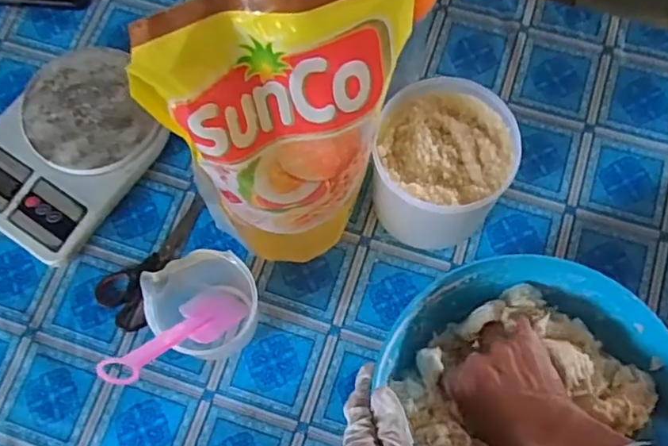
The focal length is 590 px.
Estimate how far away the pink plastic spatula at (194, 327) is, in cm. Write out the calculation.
Opposite edges: (104, 381), (242, 296)
True size ≈ 14.0 cm
Size in the image = √((242 - 104)² + (381 - 296)²) = 162 px
Depth = focal length × true size / size in the image = 590 × 14.0 / 162 = 51.0 cm
